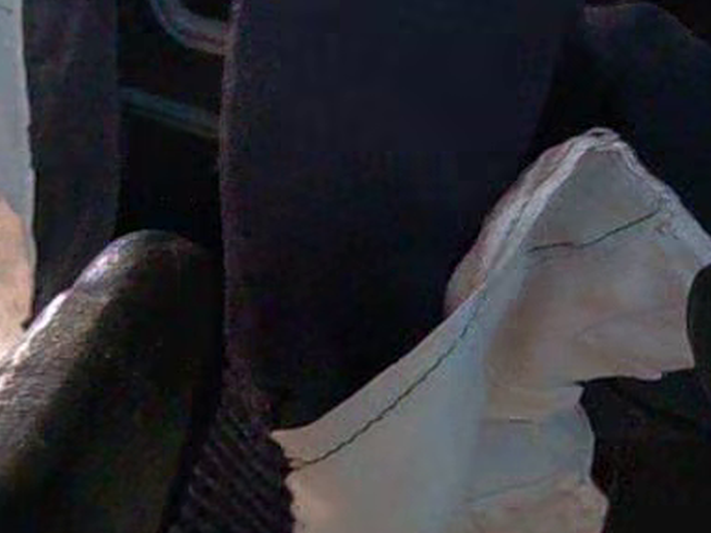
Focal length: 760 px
Where along the depth axis is point (335, 279), counting from the camera?
Options: 106 millimeters | 46 millimeters | 161 millimeters | 70 millimeters

106 millimeters

distance from camera to point (420, 141)?
Options: 37 millimeters | 104 millimeters | 62 millimeters | 176 millimeters

104 millimeters

Using depth, how far is point (335, 279) from point (71, 349)?
Options: 21 millimeters | 42 millimeters

42 millimeters

Report the depth value at point (492, 244).
Options: 107 millimeters | 75 millimeters

107 millimeters

Relative to point (71, 349), how far back does point (667, 91) sit?
Options: 55 millimeters | 17 millimeters | 25 millimeters | 37 millimeters

55 millimeters

please estimate depth for point (357, 412)
Options: 104 millimeters | 154 millimeters

104 millimeters

Distance from camera to point (106, 283): does it exceed 120 millimeters?
Options: No | Yes

No

